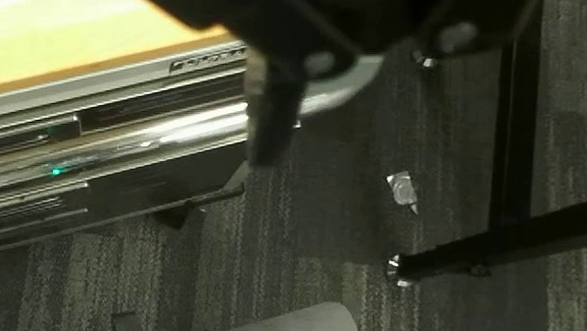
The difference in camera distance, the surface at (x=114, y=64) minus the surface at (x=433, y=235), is -99.9 centimeters.
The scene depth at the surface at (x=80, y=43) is 48.5 centimeters.
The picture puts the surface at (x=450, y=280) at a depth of 146.2 centimeters.
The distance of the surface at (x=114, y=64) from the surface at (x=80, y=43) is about 3.2 centimeters.
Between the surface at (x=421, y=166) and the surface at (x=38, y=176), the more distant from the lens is the surface at (x=421, y=166).
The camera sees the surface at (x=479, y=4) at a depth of 10.5 centimeters.
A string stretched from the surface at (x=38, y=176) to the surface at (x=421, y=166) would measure 110.2 centimeters.
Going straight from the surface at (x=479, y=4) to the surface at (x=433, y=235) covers 140.4 centimeters.
